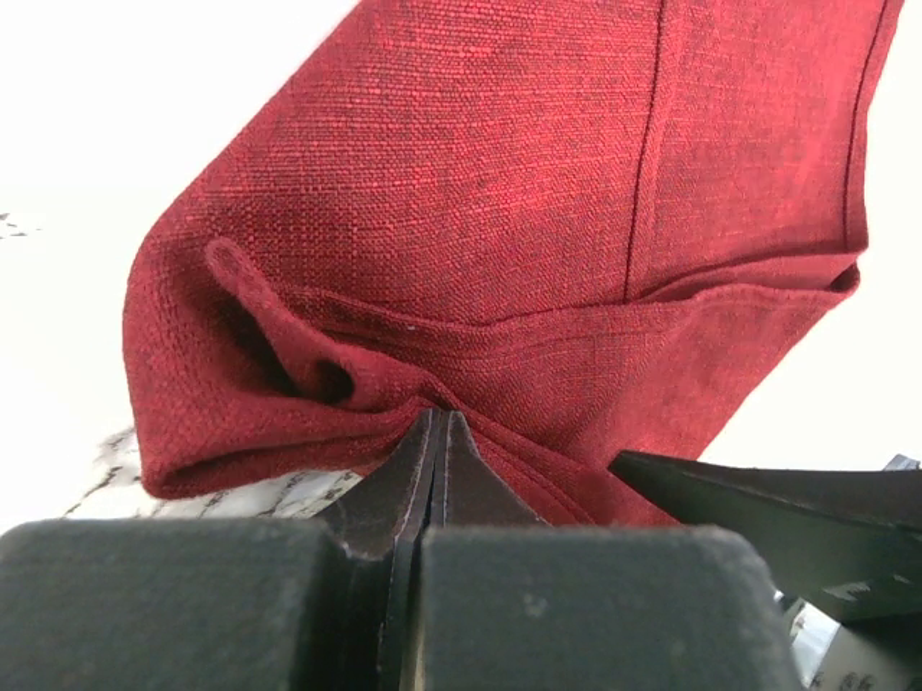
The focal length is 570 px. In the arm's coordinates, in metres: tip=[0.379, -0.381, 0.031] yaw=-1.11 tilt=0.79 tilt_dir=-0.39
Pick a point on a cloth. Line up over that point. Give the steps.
Cloth: pixel (558, 222)
Going straight down, the gripper lands at: (436, 420)
Offset right in the image ~ 0.041 m
Offset up in the image ~ 0.049 m
Image right, in the arm's axes = (cos(yaw), sin(yaw)) = (cos(-1.11), sin(-1.11)) = (0.445, -0.896)
Image up, in the arm's axes = (-sin(yaw), cos(yaw)) = (0.896, 0.445)
Move = offset right * image right + offset up * image up = 0.041 * (0.445, -0.896) + 0.049 * (0.896, 0.445) = (0.062, -0.015) m
Target = tip + move = (0.379, -0.381) + (0.062, -0.015) = (0.441, -0.396) m
Distance to move = sqrt(0.062**2 + (-0.015)**2) = 0.064 m
Lined up before moving (within 0.02 m)? 0.064 >= 0.02, so no
